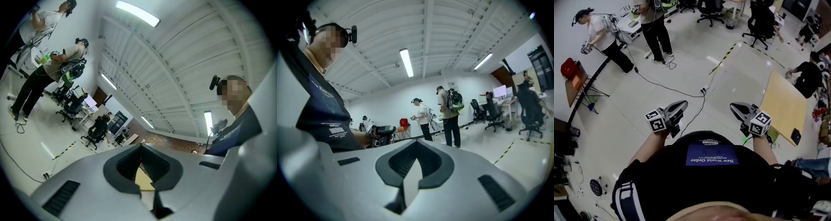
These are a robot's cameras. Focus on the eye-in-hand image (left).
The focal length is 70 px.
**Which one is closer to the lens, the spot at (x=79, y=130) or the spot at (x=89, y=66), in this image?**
the spot at (x=79, y=130)

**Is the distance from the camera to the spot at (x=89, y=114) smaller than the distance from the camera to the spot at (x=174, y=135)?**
yes

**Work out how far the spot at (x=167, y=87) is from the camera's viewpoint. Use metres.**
1.95 m

